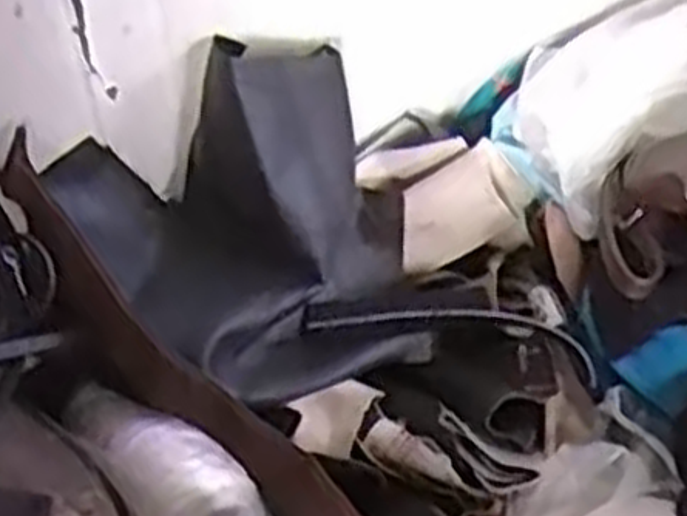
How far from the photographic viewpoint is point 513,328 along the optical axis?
73.7 centimetres

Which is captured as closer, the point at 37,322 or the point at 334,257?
the point at 37,322

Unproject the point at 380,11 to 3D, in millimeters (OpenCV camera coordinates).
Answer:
(23, -151, 712)

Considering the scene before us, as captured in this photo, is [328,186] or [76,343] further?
[328,186]

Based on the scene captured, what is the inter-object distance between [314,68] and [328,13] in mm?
34

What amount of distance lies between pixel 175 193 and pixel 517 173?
0.723ft

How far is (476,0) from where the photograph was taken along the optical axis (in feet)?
2.41

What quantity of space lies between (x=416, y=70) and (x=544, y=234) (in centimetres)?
13.7

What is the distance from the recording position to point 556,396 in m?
0.70

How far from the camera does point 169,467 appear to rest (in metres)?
0.69

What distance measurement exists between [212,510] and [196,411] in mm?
88

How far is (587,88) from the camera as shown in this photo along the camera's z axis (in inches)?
28.92

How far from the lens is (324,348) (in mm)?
713

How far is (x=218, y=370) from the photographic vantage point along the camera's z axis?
0.70 m

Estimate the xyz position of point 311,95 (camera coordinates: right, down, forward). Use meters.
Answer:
(-0.019, -0.099, 0.705)

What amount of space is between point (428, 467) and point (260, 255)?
6.56 inches

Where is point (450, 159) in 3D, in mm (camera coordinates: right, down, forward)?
(70, -64, 751)

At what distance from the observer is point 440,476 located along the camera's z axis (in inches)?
27.65

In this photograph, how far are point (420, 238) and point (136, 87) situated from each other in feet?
0.67

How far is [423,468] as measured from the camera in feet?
2.31

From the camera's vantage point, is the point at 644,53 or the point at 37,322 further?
the point at 644,53
